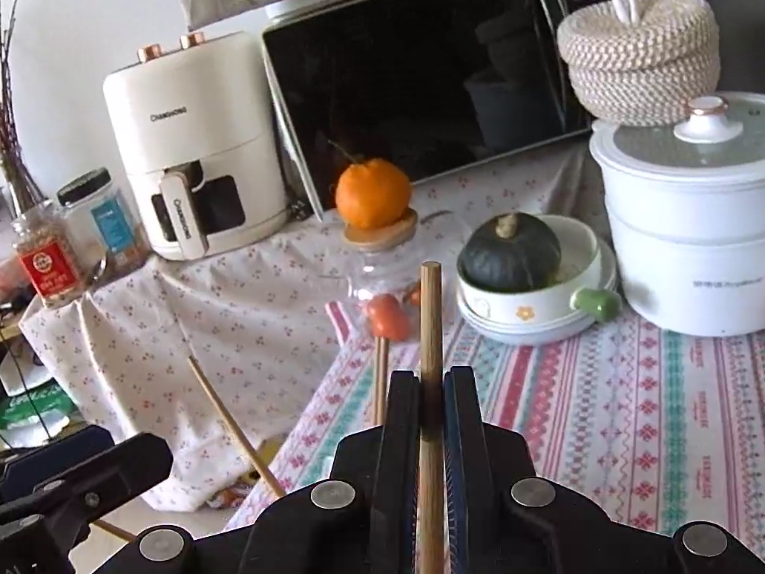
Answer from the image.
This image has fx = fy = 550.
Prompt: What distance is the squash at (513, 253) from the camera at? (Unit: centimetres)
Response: 54.0 cm.

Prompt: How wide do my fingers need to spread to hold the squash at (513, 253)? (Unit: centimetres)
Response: 10.4 cm.

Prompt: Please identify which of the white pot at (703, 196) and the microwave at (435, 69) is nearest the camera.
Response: The white pot.

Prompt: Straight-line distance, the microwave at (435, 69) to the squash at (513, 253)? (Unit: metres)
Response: 0.265 m.

